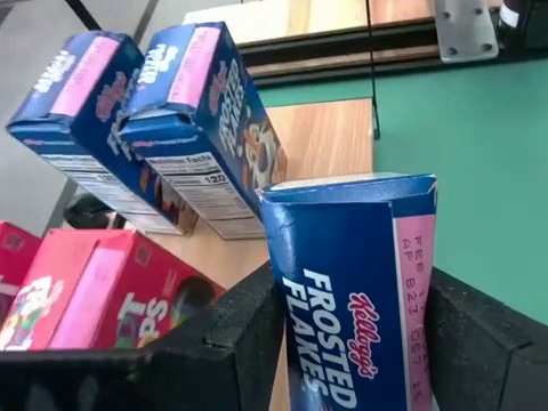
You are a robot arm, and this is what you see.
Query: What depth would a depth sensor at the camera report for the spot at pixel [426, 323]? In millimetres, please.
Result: 85 mm
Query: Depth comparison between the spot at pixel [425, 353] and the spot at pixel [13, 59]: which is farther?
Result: the spot at pixel [13, 59]
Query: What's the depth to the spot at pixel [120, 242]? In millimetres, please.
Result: 139 mm
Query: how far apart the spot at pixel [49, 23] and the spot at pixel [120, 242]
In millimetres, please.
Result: 2972 mm
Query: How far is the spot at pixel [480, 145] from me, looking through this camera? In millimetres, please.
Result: 291 mm
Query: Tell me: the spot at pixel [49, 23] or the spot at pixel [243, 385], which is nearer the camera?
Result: the spot at pixel [243, 385]
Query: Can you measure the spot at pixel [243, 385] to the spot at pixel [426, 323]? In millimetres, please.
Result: 46 mm
